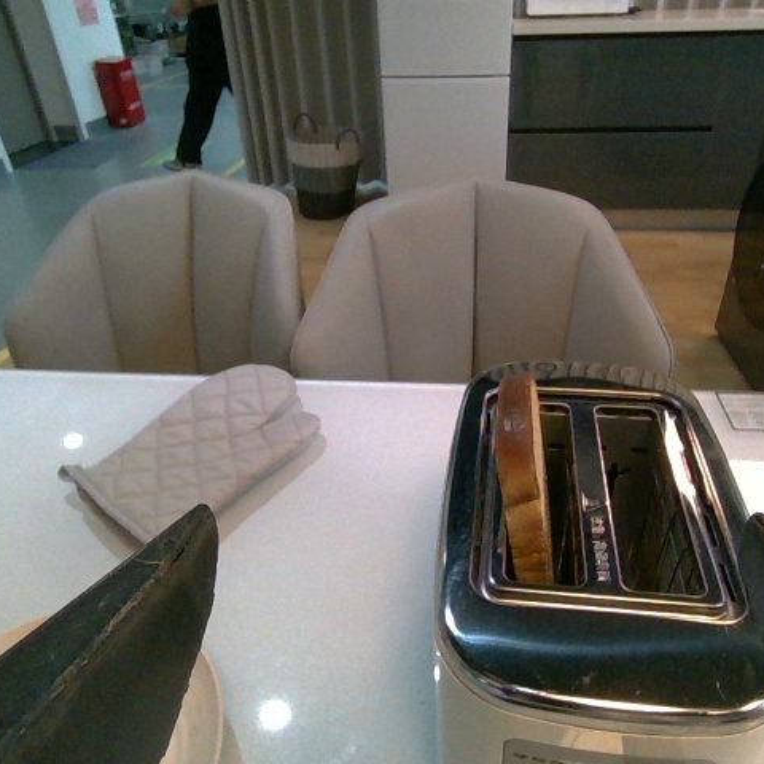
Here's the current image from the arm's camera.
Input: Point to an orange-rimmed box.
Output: not found
Input: Give a pixel on the toaster, and its distance along the optical axis in metres.
Output: 604,639, 0.26m
